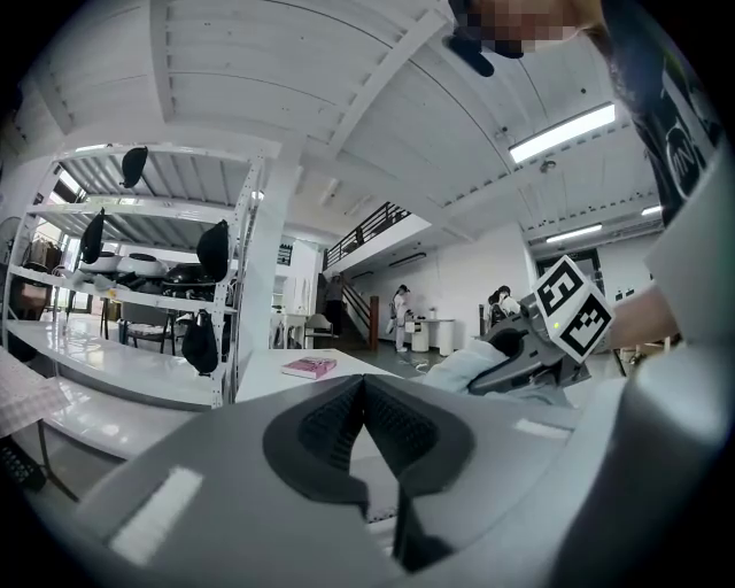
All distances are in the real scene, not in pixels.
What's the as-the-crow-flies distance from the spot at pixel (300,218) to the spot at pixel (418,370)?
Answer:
660.4 centimetres.
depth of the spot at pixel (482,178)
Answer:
191.3 centimetres.
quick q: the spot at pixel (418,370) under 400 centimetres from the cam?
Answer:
Yes.
